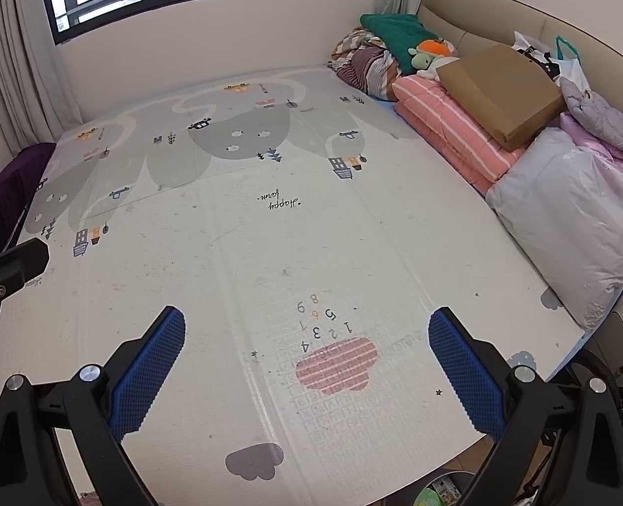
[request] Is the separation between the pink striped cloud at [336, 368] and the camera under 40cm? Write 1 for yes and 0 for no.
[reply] 0
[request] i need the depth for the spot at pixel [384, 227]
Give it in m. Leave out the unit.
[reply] 0.754
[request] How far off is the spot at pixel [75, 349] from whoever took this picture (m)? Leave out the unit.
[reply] 0.518
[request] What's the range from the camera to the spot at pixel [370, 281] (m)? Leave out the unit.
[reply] 0.663
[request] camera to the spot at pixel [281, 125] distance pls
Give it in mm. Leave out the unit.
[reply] 1040
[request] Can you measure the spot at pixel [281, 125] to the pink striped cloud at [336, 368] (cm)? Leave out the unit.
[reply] 85.5
